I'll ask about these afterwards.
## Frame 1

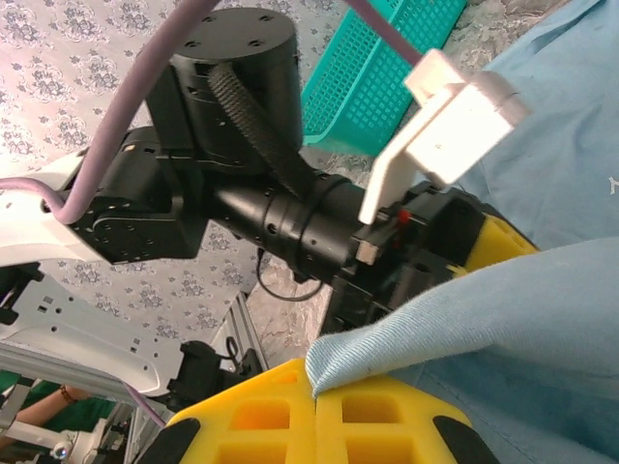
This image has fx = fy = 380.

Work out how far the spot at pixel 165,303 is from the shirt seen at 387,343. 79.4 centimetres
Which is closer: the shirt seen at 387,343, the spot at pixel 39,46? the shirt seen at 387,343
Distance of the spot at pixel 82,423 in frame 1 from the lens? 125.2 centimetres
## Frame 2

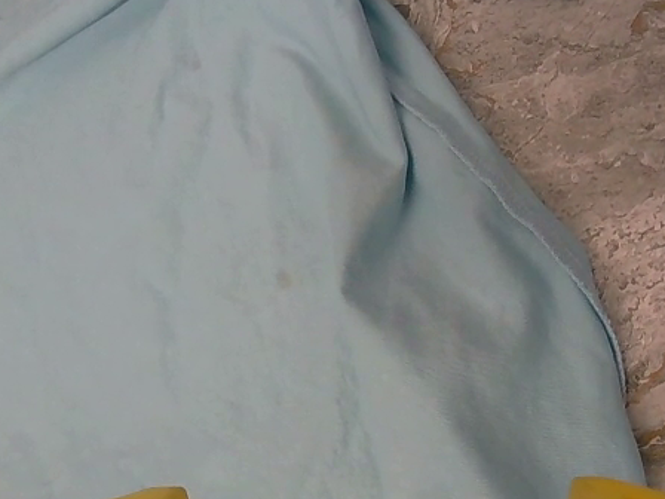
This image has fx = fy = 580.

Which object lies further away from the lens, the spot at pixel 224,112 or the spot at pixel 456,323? the spot at pixel 224,112
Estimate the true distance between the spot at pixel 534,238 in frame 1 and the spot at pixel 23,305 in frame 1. 46.0 centimetres
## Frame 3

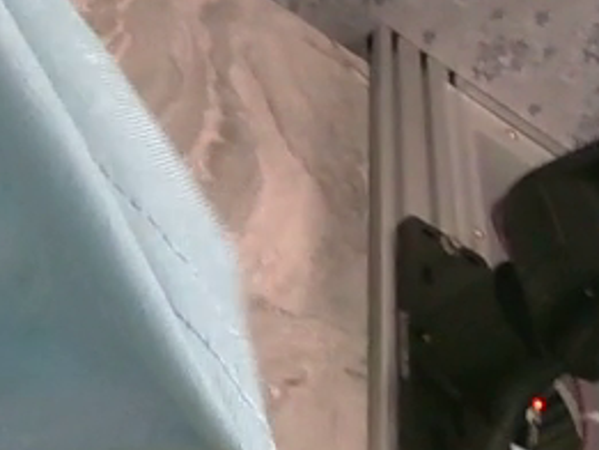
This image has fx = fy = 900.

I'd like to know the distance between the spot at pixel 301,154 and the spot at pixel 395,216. 7.2 centimetres
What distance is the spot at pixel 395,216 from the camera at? 55.9 centimetres
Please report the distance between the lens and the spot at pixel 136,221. 10.1 centimetres
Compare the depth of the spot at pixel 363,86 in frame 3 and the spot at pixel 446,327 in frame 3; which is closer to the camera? the spot at pixel 446,327 in frame 3
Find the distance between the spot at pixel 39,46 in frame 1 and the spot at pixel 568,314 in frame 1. 80.2 centimetres
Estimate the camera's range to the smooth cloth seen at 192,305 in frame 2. 26.7 centimetres
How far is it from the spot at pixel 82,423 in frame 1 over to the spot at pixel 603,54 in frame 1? 159.0 centimetres
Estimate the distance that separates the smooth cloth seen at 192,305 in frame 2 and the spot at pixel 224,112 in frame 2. 9.0 centimetres
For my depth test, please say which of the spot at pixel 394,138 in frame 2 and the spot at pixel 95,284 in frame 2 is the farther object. the spot at pixel 95,284 in frame 2
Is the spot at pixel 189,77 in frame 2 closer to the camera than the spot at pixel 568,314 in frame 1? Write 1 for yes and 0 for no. 0
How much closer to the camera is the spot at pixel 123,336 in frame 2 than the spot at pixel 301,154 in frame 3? 24.8 centimetres
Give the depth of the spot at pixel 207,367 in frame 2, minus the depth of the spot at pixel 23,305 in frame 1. -10.0 centimetres
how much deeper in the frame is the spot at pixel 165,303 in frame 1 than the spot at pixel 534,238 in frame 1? 49.2 centimetres
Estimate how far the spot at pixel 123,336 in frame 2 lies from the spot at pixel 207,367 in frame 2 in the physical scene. 5.7 centimetres
